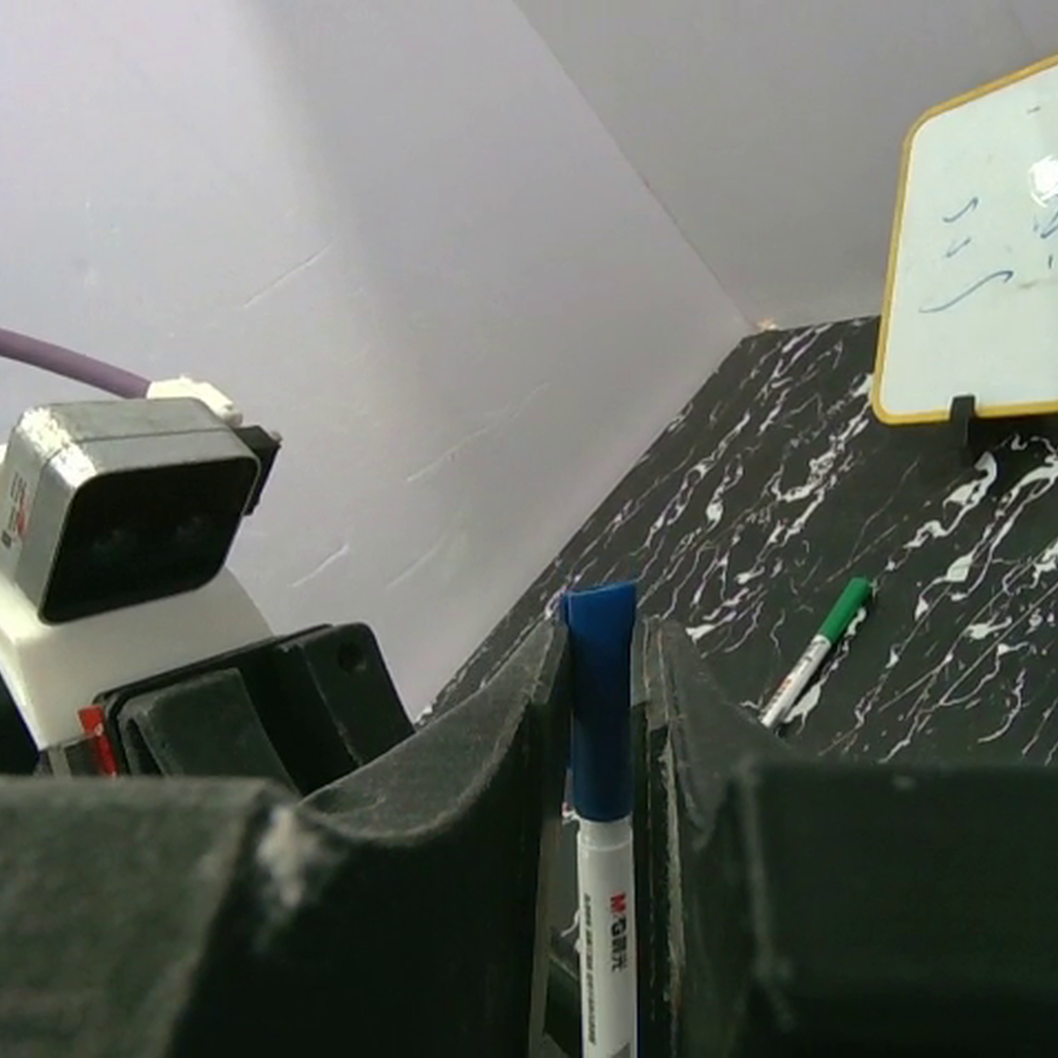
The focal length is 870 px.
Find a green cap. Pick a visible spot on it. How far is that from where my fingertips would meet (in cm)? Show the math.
Where the fingertips would meet: at (604, 634), depth: about 14.9 cm
Green cap: at (858, 594), depth: about 48.3 cm
Ahead = object depth - fingertip depth = 48.3 - 14.9 = 33.4 cm
Right of the fingertips: about 12.3 cm
Down from the fingertips: about 1.5 cm
Total distance = sqrt(ahead^2 + right^2 + down^2) = sqrt(33.4^2 + 12.3^2 + 1.5^2) = 35.6 cm
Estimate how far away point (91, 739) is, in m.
0.17
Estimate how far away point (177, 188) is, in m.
0.65
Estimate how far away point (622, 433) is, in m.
0.86
